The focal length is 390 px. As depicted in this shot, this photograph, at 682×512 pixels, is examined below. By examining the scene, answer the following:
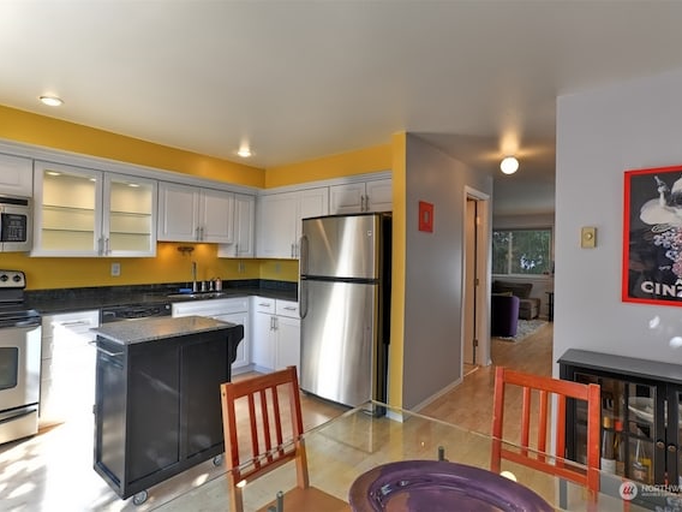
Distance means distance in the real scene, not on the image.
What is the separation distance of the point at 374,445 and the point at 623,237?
1880 mm

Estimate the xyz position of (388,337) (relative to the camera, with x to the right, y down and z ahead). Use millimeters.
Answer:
(396, 686, 3283)

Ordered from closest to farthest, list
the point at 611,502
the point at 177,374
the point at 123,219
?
the point at 611,502 → the point at 177,374 → the point at 123,219

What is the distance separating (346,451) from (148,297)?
2557 millimetres

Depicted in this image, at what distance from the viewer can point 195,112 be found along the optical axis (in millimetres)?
2819

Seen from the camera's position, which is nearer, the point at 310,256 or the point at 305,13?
the point at 305,13

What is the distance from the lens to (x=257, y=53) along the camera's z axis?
1969mm

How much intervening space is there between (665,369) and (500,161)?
2.57 metres

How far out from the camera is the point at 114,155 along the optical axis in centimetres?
332

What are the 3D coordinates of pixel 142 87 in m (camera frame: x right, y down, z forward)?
(-1.25, -1.06, 2.37)

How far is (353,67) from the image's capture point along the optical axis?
6.97ft

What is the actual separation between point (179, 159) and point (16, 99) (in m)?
1.43

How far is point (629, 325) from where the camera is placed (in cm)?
227

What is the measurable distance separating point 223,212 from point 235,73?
228cm

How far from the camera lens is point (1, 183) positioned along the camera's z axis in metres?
2.69

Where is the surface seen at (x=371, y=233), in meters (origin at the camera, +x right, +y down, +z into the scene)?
(0.25, -0.18, 3.19)

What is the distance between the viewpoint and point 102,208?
3278mm

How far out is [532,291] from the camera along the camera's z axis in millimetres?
8915

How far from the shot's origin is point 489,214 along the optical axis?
480 centimetres

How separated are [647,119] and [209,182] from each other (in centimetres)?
364

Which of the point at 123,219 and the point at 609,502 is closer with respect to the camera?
the point at 609,502

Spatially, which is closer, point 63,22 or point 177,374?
point 63,22

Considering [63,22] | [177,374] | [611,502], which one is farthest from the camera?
[177,374]
